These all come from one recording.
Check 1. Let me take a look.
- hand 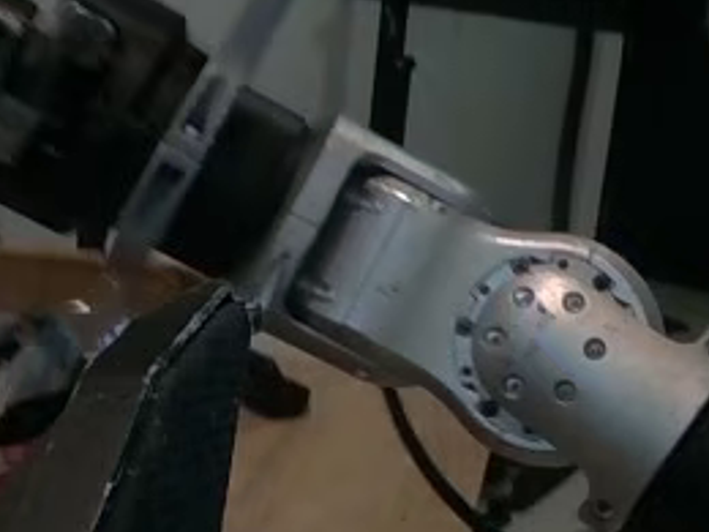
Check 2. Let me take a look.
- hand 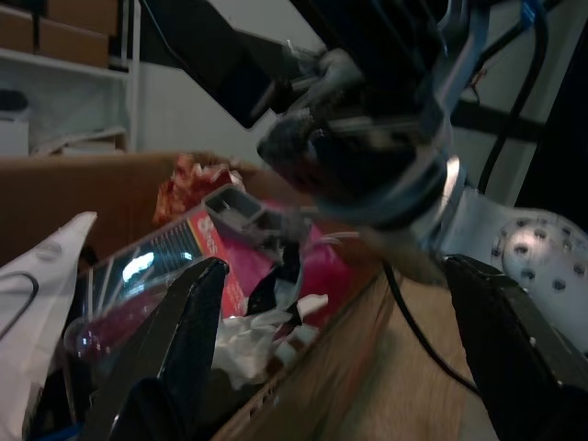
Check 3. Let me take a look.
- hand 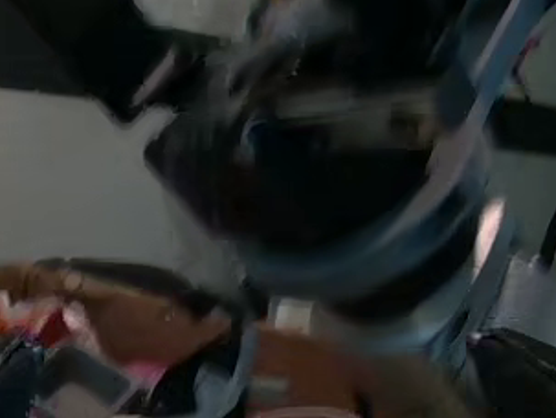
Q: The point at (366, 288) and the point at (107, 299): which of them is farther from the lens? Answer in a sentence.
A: The point at (107, 299) sits farther back.
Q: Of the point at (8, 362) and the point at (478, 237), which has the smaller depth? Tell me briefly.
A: The point at (8, 362).
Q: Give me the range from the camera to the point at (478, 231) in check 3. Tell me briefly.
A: Somewhere near 0.209 m.
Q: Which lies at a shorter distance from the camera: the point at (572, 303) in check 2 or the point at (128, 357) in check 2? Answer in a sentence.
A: Pretty sure it's the point at (128, 357) in check 2.
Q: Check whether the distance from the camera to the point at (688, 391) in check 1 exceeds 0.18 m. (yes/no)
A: yes
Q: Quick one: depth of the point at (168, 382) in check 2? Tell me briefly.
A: Maybe 0.067 m.
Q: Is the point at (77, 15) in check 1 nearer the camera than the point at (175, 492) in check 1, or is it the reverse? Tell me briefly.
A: The point at (175, 492) in check 1, it seems.
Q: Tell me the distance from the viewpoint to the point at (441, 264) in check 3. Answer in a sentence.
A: The camera is 0.206 m from the point at (441, 264) in check 3.
